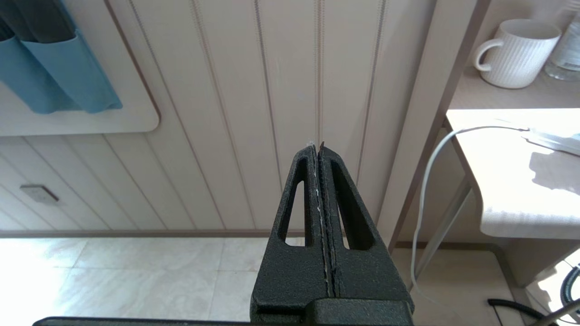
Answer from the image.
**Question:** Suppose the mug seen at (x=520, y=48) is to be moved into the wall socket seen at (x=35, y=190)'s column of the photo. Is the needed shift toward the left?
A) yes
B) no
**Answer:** A

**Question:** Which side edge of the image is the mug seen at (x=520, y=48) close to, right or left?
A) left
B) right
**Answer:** B

